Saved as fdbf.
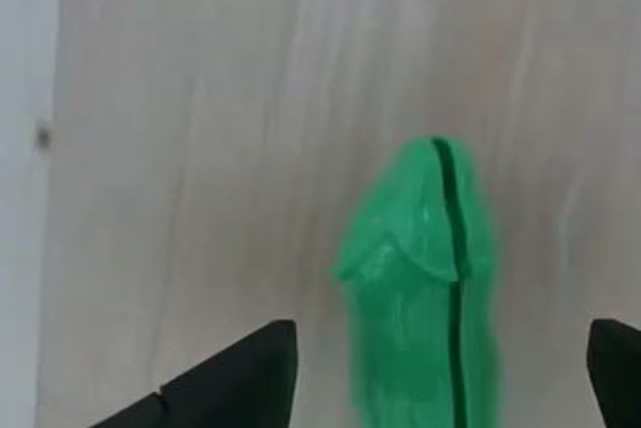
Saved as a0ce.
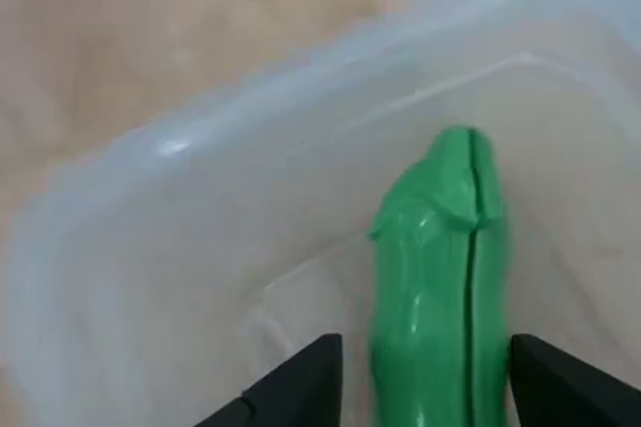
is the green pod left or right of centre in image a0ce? Right.
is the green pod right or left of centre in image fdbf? Right.
